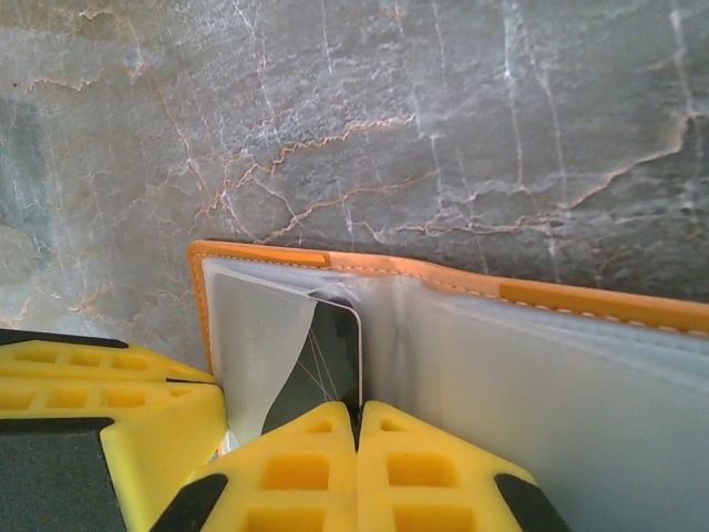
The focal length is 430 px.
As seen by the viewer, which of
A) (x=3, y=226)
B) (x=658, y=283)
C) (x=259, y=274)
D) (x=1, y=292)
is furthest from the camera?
(x=1, y=292)

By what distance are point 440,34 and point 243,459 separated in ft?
0.253

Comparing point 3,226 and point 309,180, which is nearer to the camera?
point 309,180

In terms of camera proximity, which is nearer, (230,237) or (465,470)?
(465,470)

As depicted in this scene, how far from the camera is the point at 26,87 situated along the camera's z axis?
0.191m

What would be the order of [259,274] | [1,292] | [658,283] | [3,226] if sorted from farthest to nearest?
1. [1,292]
2. [3,226]
3. [259,274]
4. [658,283]

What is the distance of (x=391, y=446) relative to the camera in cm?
7.2

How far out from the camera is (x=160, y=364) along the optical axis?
13.3 centimetres

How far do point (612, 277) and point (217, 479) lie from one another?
0.066 m

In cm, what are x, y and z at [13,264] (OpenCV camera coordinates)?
(-21.5, 0.1, 26.7)

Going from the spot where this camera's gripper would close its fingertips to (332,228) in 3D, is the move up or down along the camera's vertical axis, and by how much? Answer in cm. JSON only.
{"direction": "up", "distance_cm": 4.3}

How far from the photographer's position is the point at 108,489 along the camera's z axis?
9.6cm

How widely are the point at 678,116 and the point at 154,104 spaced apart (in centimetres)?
13.3

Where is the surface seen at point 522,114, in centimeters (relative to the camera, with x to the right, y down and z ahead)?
(2.6, -2.4, 6.9)

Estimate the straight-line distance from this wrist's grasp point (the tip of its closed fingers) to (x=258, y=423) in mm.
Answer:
45

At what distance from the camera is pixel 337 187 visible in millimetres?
95

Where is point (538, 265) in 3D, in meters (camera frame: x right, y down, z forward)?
(0.030, 0.001, 0.073)

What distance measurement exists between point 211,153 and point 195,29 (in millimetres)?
32

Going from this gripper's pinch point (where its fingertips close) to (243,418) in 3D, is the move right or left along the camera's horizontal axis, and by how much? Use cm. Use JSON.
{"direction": "left", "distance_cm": 3.6}

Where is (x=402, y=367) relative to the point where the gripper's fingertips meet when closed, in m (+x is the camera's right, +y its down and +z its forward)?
(0.009, -0.013, -0.001)

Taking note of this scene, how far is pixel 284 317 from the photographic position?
11.0 centimetres

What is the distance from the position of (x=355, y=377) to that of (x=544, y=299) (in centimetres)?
4.4

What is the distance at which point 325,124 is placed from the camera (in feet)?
0.307

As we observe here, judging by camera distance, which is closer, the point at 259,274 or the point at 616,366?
the point at 616,366

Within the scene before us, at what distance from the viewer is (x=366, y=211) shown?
92 millimetres

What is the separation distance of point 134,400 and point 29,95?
161mm

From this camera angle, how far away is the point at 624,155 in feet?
0.202
